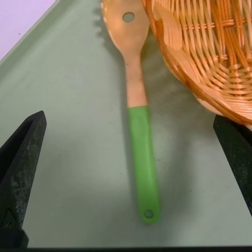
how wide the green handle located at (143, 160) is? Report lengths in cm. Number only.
1.4

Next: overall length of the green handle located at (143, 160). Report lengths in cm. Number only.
7.7

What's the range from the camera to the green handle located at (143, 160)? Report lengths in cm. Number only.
14.8

